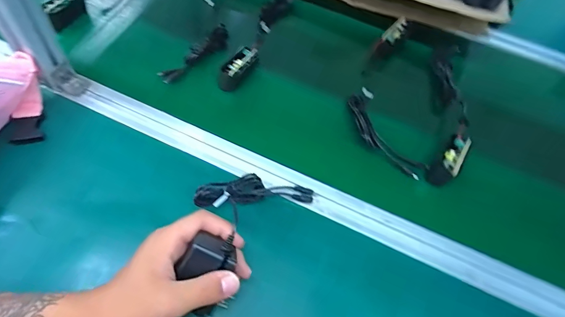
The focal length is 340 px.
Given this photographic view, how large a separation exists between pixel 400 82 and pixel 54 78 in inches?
21.33

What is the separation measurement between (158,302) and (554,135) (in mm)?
610

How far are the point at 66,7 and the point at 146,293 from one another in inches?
18.01

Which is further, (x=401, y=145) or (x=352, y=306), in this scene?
(x=401, y=145)

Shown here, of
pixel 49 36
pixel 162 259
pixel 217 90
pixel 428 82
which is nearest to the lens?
pixel 162 259

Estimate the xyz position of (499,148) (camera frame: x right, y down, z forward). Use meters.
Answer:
(0.344, -0.017, 0.588)

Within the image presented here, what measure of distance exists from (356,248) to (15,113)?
1.479ft

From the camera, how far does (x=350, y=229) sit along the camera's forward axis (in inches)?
16.26

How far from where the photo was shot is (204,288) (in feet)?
0.955

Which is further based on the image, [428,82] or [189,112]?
[428,82]

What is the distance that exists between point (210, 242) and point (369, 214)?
8.31 inches

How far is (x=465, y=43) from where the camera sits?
0.706 metres

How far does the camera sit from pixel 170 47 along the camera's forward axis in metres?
0.525

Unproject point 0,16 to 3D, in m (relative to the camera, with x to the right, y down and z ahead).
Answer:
(-0.305, -0.153, 0.334)

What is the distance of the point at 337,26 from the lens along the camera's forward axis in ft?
2.151

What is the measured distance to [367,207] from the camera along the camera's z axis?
0.456m

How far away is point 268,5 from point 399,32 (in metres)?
0.224

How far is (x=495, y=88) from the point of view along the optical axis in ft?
2.344

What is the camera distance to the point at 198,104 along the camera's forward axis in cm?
50.2

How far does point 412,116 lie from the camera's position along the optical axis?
603mm

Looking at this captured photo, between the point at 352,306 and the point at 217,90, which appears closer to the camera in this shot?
the point at 352,306

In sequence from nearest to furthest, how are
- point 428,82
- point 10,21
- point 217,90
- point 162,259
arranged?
point 162,259 → point 10,21 → point 217,90 → point 428,82

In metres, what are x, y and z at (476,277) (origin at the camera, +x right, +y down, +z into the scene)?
(0.216, 0.134, 0.420)
